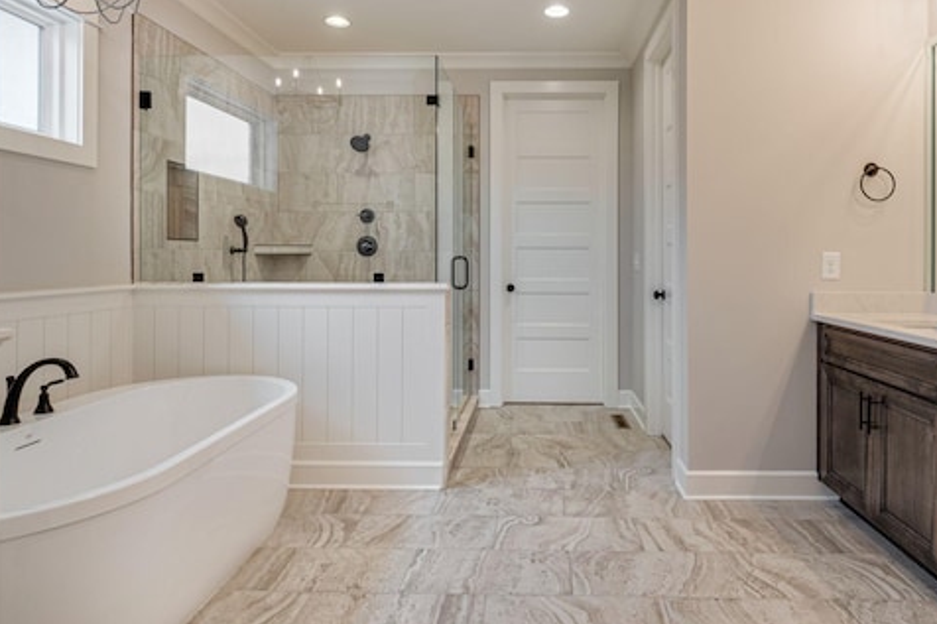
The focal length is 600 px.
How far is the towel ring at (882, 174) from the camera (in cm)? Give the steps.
Opposite edges: (875, 162), (875, 203)
Actual size ≈ 18.5 cm
Size in pixels = 203 - 162 = 41 px
Depth = focal length × actual size / size in pixels = 600 × 18.5 / 41 = 270.7 cm
